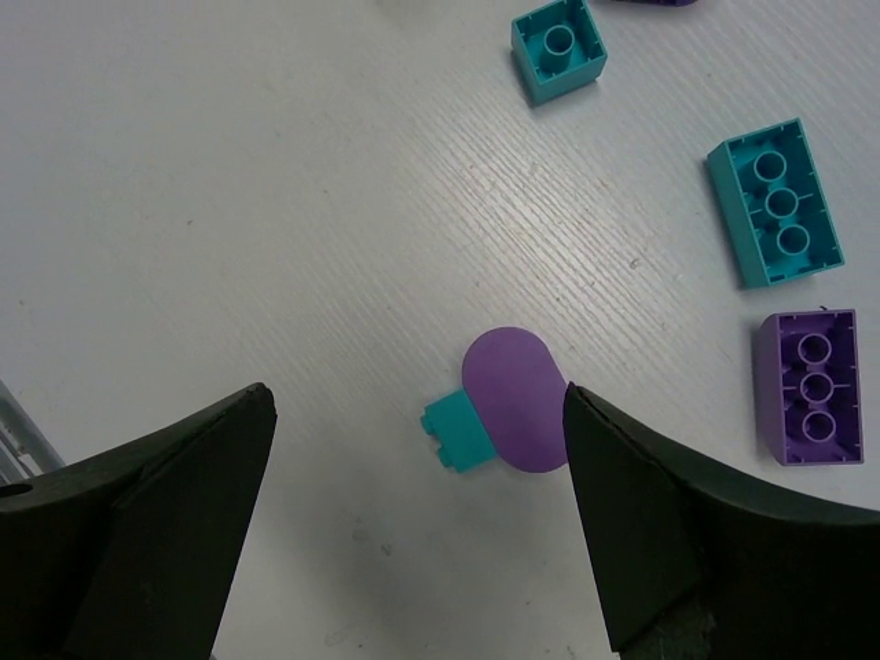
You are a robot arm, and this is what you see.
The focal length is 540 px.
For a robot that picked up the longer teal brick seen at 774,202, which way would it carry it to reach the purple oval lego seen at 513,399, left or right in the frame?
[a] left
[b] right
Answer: [a] left
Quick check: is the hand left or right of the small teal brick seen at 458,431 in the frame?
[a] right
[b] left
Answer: [b] left
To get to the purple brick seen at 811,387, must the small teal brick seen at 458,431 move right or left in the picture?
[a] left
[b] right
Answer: [b] right
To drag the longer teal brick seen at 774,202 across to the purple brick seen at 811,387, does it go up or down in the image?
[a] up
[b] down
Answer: [b] down
